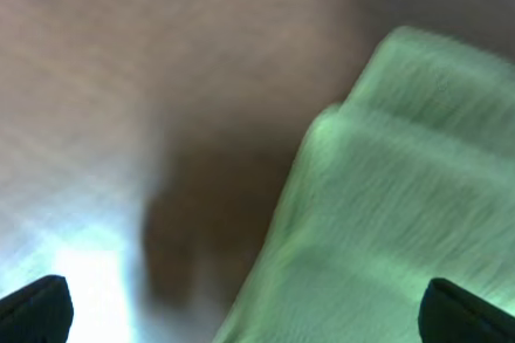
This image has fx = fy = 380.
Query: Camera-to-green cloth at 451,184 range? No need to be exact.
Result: 14 centimeters
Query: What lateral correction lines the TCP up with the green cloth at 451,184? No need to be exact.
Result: right 8 centimeters
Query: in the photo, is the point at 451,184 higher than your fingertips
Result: yes
